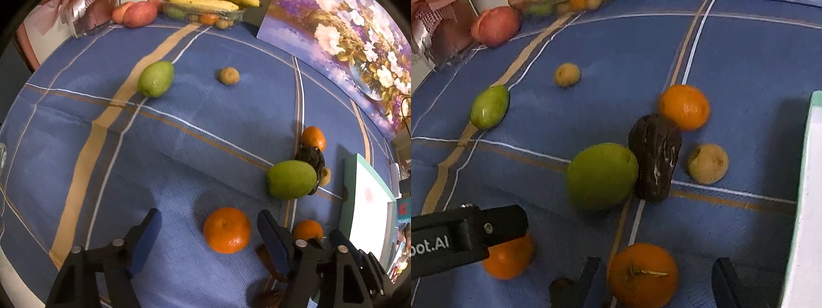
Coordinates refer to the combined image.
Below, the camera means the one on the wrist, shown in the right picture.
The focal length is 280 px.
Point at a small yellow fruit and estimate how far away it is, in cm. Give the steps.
Pixel: (705, 164)
Endpoints: (692, 179), (723, 148)
Apparent size = sqrt((723 - 692)**2 + (179 - 148)**2) = 44 px
Real size ~ 2.8 cm
Distance = focal length * real size / apparent size = 280 * 2.8 / 44 = 17.8 cm
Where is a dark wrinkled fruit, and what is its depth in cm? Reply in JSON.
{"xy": [656, 159], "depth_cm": 16.4}
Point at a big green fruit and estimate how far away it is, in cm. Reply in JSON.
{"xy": [601, 177], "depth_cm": 15.7}
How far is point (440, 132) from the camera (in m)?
0.294
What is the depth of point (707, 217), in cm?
16.8
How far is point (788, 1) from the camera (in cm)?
27.5
